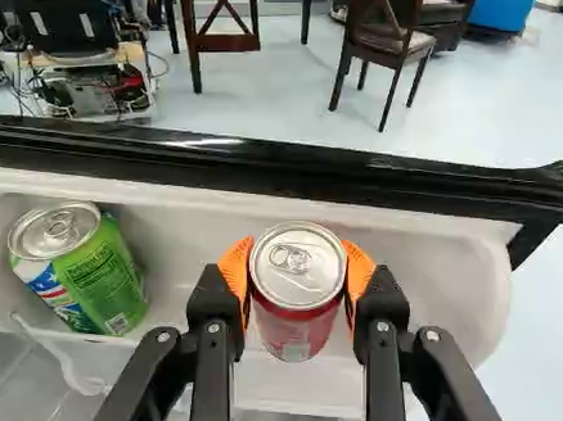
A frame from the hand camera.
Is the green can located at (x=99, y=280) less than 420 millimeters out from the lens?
yes

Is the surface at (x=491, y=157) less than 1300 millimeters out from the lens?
no

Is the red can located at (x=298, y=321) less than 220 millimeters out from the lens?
yes

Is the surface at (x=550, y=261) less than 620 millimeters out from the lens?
no

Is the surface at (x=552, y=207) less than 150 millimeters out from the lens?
no

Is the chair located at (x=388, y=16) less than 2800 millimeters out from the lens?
yes

